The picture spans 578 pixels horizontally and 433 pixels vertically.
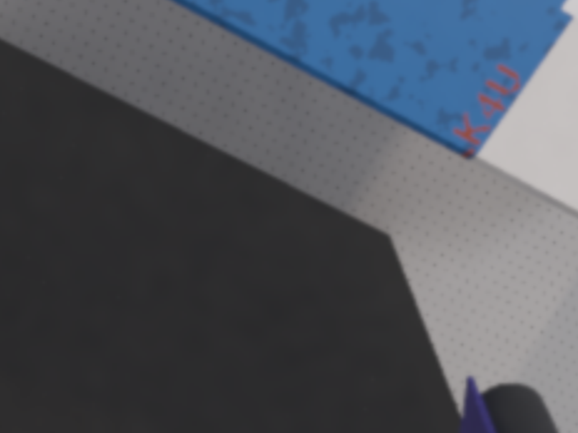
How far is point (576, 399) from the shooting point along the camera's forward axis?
1.396 metres

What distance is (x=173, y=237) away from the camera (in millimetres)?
880

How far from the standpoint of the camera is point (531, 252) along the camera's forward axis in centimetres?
127.5

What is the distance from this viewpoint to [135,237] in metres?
0.838

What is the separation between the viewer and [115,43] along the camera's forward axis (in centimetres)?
109.3

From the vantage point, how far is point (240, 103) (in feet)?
3.745

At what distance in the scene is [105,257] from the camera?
2.550 feet

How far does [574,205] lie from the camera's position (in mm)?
174

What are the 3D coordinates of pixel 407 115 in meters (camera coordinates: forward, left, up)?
(0.163, -0.022, 0.019)

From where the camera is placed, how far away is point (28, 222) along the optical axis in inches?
29.72
